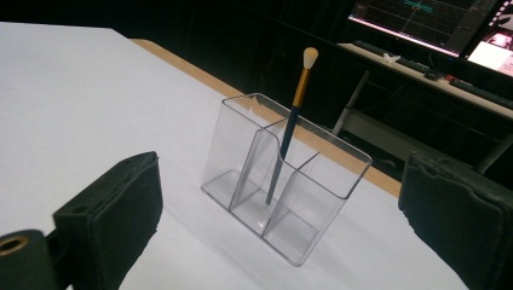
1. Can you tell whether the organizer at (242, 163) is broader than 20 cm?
No.
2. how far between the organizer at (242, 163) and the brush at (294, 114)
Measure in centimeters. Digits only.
6.8
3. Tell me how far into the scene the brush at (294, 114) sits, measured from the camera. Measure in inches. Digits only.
9.8
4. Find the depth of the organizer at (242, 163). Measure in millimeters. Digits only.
233
